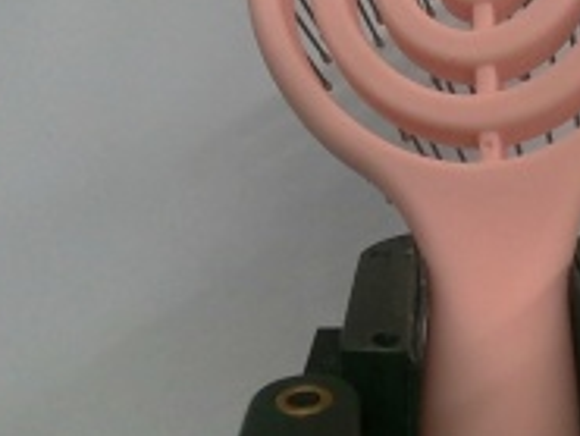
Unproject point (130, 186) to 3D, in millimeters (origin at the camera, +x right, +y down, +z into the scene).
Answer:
(-40, -8, 186)

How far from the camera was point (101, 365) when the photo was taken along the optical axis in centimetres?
16.4

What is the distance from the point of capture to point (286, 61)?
0.105 m

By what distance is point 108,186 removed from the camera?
187 mm

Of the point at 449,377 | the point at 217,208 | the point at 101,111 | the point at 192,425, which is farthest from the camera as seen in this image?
the point at 101,111

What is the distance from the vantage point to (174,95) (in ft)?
0.652

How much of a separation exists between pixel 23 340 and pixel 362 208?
8.5 cm

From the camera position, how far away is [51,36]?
216mm

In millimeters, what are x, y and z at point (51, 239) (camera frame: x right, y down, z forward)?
(-57, 6, 182)

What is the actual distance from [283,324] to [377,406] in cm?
8.8

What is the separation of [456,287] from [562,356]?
1.7 cm

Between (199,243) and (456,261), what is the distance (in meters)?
0.094

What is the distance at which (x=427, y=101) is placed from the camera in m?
0.096

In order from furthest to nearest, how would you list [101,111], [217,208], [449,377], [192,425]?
[101,111]
[217,208]
[192,425]
[449,377]

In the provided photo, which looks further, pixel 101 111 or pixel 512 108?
pixel 101 111

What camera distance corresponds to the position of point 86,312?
0.560ft

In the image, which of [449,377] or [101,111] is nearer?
[449,377]

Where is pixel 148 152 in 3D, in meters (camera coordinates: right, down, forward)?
(-0.036, -0.017, 0.191)

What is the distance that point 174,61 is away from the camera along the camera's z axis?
0.205 m

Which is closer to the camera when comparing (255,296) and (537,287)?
(537,287)

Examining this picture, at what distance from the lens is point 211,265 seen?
171mm

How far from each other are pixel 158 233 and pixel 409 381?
115 mm
